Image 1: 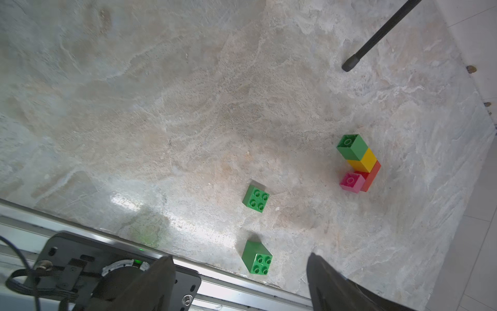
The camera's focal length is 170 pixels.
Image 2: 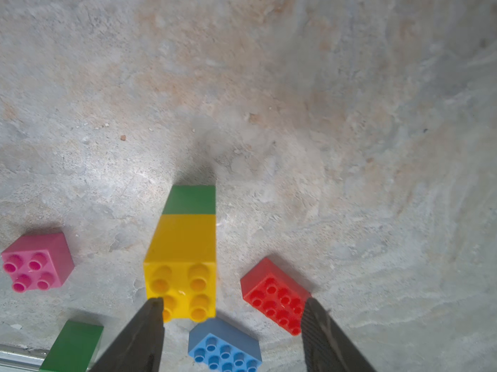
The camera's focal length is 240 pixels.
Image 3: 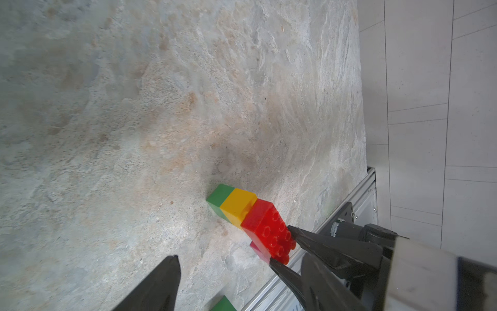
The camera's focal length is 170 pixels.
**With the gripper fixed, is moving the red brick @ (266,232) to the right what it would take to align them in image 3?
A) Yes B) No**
B) No

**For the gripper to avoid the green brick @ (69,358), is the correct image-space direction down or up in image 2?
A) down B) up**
B) up

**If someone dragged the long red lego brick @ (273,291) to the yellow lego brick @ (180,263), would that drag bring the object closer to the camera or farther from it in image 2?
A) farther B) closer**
B) closer

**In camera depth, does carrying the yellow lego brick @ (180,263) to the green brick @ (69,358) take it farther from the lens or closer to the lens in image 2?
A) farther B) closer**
A) farther

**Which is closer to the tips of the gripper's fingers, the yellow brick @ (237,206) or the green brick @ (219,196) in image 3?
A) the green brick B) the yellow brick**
B) the yellow brick

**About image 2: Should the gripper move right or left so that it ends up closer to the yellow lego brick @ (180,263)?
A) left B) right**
A) left

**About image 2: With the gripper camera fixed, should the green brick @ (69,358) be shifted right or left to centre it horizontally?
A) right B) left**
A) right

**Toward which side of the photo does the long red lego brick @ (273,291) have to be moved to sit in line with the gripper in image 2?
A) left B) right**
A) left

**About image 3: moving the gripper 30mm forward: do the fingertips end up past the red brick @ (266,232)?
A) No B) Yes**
A) No

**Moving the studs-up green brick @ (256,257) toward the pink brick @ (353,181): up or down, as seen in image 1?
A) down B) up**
B) up

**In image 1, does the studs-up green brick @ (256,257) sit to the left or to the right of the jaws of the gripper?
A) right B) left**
A) right

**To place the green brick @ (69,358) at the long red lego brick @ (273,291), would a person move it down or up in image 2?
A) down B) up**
B) up

